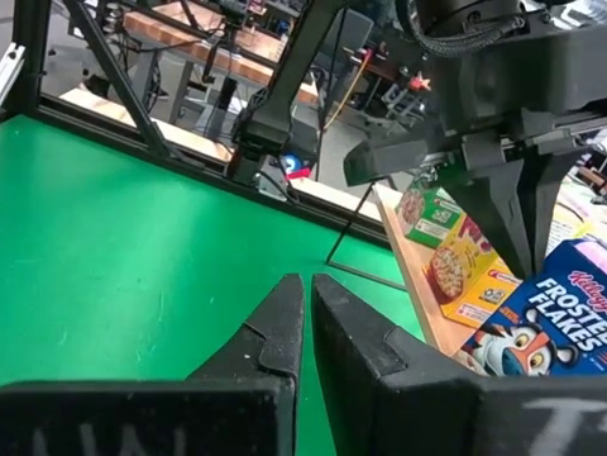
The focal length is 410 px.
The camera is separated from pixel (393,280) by 684 mm.
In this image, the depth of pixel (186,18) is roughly 1688 mm.
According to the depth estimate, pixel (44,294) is 375 mm from the camera.
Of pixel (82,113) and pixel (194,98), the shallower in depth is pixel (82,113).
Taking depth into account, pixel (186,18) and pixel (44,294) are 1636 mm apart.
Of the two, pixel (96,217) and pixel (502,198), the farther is pixel (96,217).
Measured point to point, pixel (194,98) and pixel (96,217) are 2226 mm apart.
